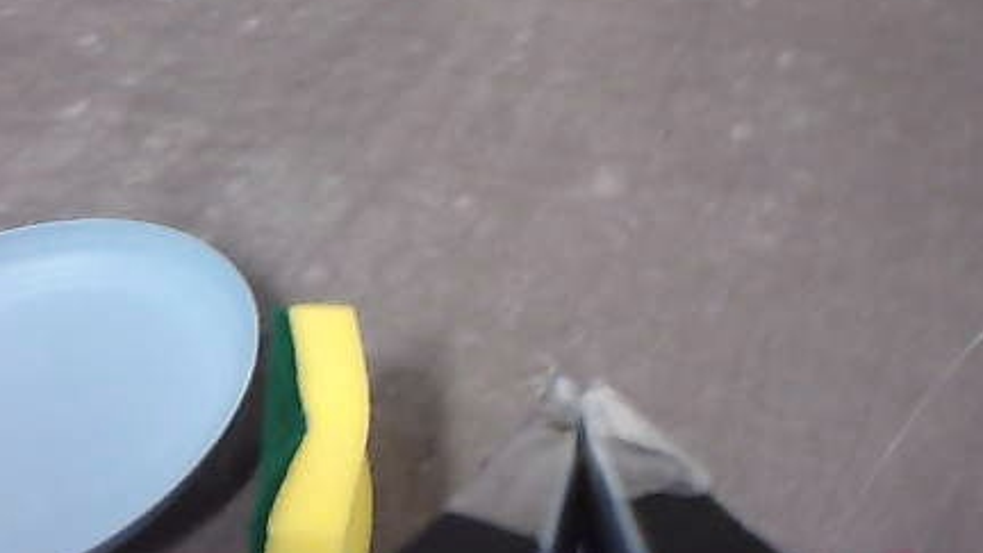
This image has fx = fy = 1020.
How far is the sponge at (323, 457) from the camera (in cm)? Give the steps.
Physical span ≈ 3.6 cm
Opposite edges: (260, 457), (372, 457)
Span in pixels = 372 - 260 = 112 px
Depth = focal length × physical span / span in pixels = 1020 × 3.6 / 112 = 32.8 cm
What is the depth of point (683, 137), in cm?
56.5
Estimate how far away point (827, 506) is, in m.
0.385
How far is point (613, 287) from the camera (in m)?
0.477
